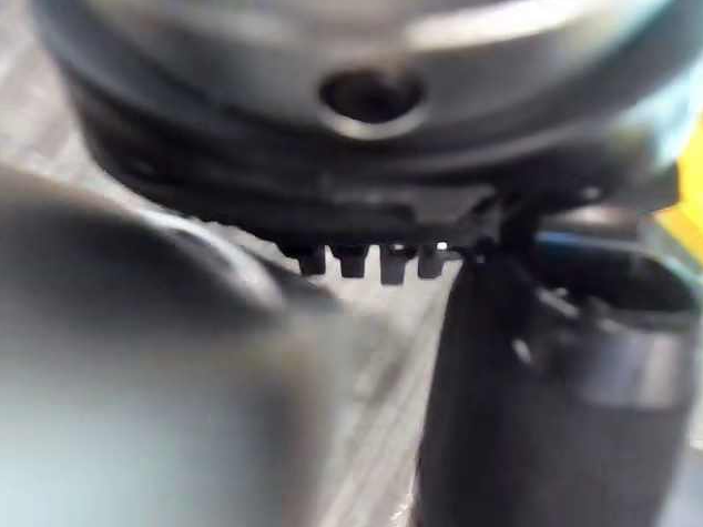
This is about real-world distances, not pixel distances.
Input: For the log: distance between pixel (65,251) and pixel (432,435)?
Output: 0.079 m
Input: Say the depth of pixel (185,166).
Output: 0.048 m
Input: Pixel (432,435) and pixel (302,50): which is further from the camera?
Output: pixel (432,435)
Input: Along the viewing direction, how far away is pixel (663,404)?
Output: 0.038 m
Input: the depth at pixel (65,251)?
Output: 0.066 m
